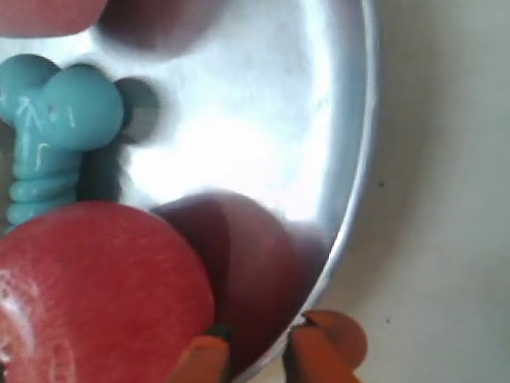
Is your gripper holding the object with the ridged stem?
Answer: No, it isn't.
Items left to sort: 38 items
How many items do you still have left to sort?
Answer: 38 items
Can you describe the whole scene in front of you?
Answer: I see a shiny metal plate or tray with a curved rim on a pale surface. On it are a large round red object, a teal piece with rounded lobes and a ridged stem, and part of a pinkish-red object at the top left. Blurry orange shapes, probably my gripper's fingertips, show at the bottom edge.
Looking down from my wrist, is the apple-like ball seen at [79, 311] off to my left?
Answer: yes
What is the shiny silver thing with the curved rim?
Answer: A metal plate or tray
